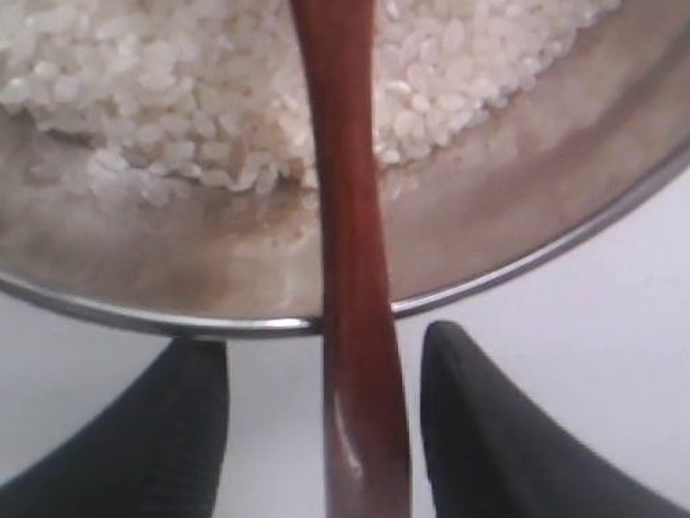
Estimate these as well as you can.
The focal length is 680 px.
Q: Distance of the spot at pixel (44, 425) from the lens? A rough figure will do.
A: 20 centimetres
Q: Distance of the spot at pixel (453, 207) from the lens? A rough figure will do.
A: 12 centimetres
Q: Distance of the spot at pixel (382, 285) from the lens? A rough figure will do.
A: 10 centimetres
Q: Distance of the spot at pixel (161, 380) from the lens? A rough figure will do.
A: 9 centimetres
